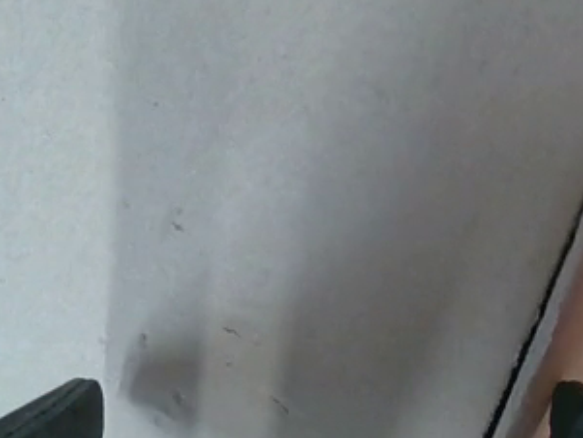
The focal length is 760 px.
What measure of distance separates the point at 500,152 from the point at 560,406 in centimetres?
6.0

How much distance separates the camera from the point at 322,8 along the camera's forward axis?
0.381ft

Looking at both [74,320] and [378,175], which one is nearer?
[378,175]

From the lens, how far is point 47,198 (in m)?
0.155

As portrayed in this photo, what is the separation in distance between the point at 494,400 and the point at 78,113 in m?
0.092

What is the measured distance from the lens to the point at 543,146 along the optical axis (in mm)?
103

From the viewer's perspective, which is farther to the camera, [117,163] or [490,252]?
[117,163]

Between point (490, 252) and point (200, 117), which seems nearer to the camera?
point (490, 252)

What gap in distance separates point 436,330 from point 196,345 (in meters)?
0.049

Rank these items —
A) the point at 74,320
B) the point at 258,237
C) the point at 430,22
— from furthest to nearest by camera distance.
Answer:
the point at 74,320, the point at 258,237, the point at 430,22

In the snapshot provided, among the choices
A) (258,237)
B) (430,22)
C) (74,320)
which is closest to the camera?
(430,22)

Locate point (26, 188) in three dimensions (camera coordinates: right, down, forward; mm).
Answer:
(-54, -6, 158)

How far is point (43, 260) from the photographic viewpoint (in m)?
0.159

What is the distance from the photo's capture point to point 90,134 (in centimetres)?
14.6

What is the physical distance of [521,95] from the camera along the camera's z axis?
103 mm

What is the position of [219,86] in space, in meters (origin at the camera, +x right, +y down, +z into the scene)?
(-0.012, -0.022, 0.128)

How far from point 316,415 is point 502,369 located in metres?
0.036

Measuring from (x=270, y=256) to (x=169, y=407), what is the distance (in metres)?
0.042

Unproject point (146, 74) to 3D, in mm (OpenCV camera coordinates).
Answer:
(-25, -25, 136)

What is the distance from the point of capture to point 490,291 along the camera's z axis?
0.110m

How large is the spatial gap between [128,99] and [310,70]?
0.124 feet

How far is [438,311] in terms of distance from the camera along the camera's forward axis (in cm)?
11.5

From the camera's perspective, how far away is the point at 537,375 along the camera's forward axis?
111 millimetres
